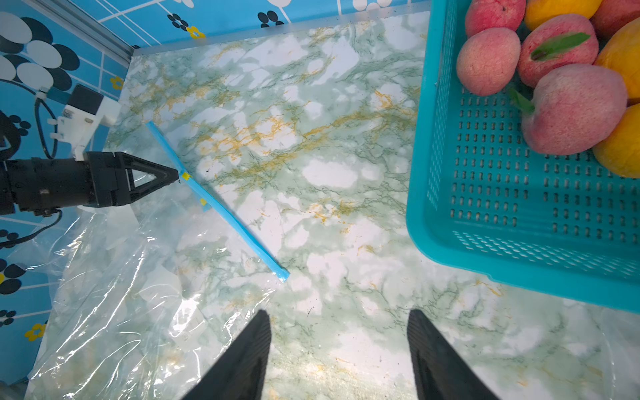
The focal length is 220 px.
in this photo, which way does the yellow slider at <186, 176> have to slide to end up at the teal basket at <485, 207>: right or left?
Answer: right
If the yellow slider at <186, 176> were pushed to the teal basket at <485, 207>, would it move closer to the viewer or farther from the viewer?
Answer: closer
